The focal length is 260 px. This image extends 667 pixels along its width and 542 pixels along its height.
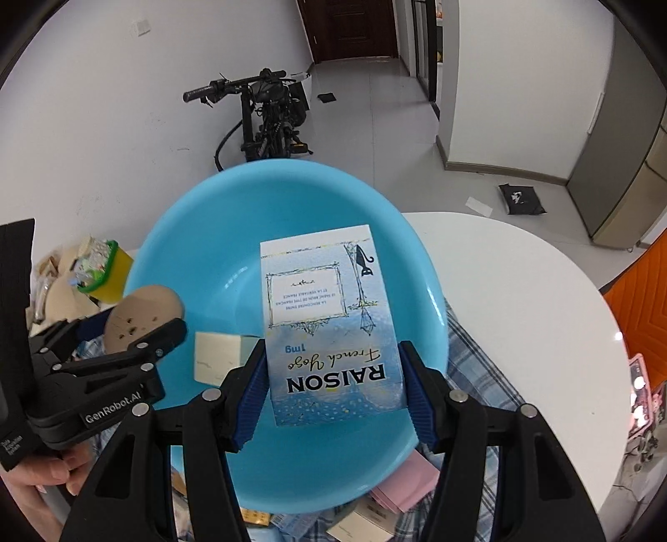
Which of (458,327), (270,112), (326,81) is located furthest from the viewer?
(326,81)

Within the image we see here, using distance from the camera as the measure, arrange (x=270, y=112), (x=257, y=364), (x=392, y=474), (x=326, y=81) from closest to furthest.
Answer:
1. (x=257, y=364)
2. (x=392, y=474)
3. (x=270, y=112)
4. (x=326, y=81)

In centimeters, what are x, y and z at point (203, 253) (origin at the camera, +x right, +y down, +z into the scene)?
(-14.4, -2.9, 26.1)

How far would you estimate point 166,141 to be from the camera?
2.549ft

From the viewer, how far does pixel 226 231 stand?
0.255 metres

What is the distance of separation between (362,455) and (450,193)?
4.570 ft

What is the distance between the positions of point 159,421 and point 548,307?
0.397m

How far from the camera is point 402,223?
17.0cm

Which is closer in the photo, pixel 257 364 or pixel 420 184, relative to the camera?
pixel 257 364

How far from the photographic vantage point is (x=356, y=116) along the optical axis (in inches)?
69.88

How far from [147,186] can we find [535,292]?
1141 mm

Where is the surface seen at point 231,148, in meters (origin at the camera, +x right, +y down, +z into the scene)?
(-0.538, -0.702, 1.163)

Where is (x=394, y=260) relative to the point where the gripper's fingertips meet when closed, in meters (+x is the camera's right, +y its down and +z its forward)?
(0.041, -0.050, 0.043)

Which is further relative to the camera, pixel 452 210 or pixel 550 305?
pixel 452 210

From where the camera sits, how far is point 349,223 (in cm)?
20.0

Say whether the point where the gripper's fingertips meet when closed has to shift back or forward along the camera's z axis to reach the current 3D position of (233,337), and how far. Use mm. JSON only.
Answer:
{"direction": "forward", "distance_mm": 105}

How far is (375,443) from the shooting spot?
0.147m

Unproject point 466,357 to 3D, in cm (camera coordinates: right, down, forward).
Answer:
(13.8, 7.9, 22.9)

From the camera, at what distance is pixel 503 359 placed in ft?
0.794

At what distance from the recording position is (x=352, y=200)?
0.183 m

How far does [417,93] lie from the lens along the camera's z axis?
72.52 inches

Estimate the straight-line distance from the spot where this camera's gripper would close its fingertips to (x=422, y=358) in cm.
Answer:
6.2

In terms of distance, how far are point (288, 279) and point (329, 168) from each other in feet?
0.385

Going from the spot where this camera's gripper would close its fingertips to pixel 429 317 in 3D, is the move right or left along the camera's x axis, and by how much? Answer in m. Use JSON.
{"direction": "right", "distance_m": 0.061}

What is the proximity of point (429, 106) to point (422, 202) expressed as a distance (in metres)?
1.199

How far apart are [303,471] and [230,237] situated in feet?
0.782

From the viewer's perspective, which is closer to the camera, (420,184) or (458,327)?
(458,327)
